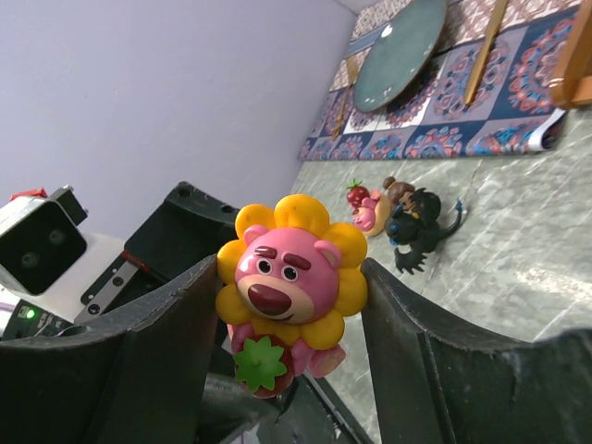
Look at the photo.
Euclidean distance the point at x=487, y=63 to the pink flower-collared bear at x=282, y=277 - 43.9 cm
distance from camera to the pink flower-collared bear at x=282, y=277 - 11.5 cm
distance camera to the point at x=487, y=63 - 42.9 cm
